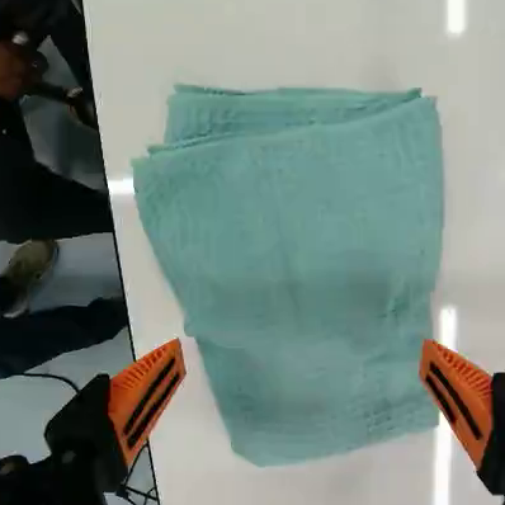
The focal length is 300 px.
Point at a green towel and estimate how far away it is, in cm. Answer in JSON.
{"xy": [292, 203], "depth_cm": 18.7}
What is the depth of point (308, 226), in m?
0.189
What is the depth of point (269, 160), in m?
0.183
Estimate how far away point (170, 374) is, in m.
0.168
